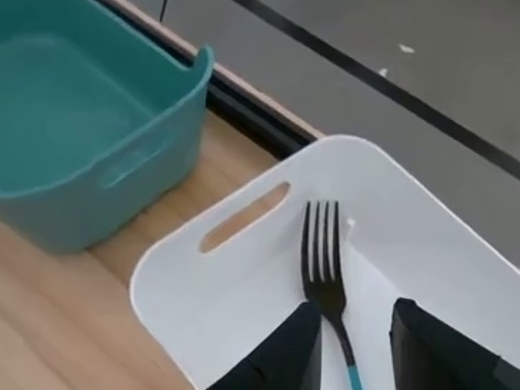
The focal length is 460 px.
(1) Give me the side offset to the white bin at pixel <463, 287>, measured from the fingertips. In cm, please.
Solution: right: 6.5 centimeters
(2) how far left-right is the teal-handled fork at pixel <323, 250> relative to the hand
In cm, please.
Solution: left: 0.6 centimeters
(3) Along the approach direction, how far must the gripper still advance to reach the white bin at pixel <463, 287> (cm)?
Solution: 11.7 centimeters
